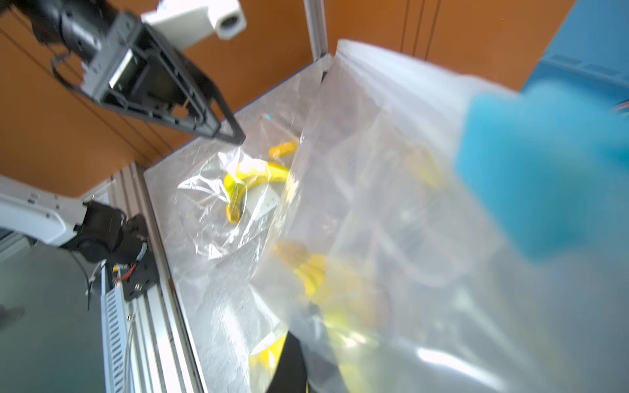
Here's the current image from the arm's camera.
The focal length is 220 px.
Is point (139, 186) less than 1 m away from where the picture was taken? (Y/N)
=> Y
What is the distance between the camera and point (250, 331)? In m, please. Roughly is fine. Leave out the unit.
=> 0.38
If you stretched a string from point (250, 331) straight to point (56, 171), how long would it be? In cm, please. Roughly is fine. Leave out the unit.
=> 68
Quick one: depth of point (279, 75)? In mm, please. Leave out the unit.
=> 791
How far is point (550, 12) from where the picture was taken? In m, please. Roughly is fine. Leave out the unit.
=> 0.34
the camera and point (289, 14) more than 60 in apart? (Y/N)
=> N
